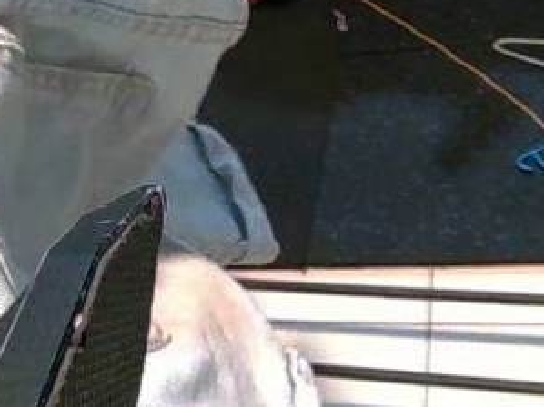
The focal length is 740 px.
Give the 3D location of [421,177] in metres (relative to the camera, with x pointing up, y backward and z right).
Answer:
(0.040, -1.095, 0.224)

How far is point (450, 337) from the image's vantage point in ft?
3.047

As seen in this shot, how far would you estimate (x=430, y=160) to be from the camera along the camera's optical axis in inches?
43.57

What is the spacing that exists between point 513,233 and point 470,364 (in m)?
0.199

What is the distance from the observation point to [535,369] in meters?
0.871

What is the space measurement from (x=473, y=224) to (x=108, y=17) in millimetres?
843

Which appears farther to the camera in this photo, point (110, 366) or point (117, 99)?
point (117, 99)

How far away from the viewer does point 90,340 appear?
0.270 feet

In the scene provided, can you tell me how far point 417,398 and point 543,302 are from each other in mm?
194

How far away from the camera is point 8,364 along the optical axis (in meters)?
0.079

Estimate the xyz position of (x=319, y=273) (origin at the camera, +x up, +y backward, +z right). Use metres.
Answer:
(-0.097, -1.053, 0.068)

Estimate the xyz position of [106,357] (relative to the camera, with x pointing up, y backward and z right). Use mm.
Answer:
(-17, -86, -18)

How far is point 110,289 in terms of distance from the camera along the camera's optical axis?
8.9cm

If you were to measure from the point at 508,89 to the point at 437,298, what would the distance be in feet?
1.286

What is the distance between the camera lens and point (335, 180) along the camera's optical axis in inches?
44.77

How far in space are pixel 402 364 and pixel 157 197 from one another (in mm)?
863

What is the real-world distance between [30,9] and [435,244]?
85.5 centimetres

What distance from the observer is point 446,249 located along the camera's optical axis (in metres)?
1.013

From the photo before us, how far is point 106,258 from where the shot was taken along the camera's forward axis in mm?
90
